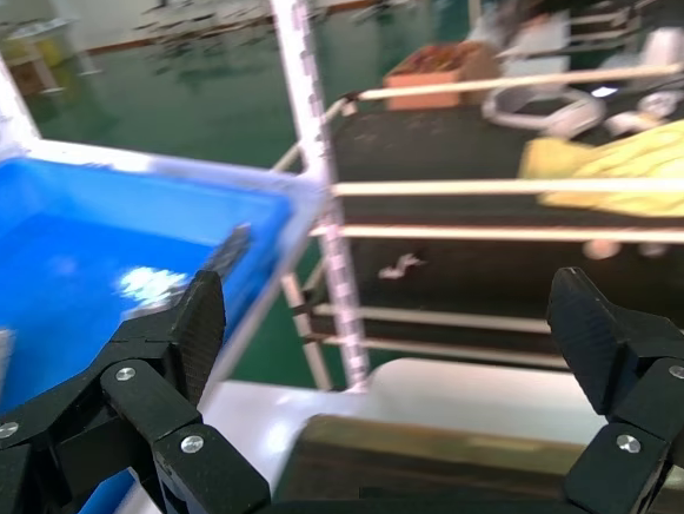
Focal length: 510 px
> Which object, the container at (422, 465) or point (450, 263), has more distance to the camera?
Point (450, 263)
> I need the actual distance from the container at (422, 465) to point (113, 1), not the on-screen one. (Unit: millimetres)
About 6926 millimetres
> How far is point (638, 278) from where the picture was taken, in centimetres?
About 135.5 centimetres
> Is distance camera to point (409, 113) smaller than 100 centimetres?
No
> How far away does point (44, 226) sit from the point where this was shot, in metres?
About 0.619 metres
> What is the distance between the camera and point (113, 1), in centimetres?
About 606.2 centimetres
